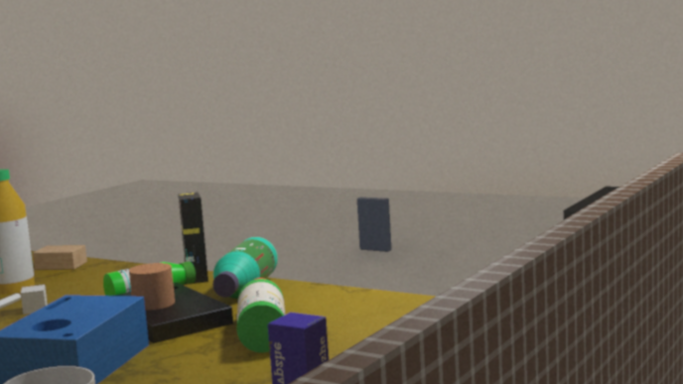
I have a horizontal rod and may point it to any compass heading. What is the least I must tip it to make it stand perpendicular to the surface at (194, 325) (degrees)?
0

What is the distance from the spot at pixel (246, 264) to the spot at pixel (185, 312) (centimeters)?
12.7

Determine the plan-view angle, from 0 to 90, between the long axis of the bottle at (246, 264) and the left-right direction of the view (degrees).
78

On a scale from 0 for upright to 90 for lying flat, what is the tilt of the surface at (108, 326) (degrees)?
1

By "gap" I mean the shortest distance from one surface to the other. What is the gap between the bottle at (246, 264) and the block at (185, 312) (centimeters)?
1.4

